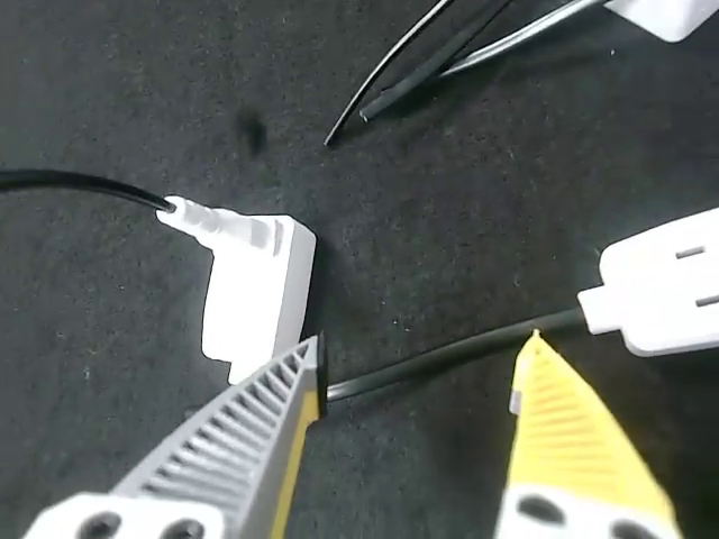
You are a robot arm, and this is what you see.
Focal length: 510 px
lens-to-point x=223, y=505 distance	7.6cm.
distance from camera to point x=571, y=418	9.3cm.
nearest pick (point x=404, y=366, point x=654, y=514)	Point x=654, y=514.
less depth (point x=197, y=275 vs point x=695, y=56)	Point x=695, y=56.
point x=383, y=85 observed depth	18.6cm.
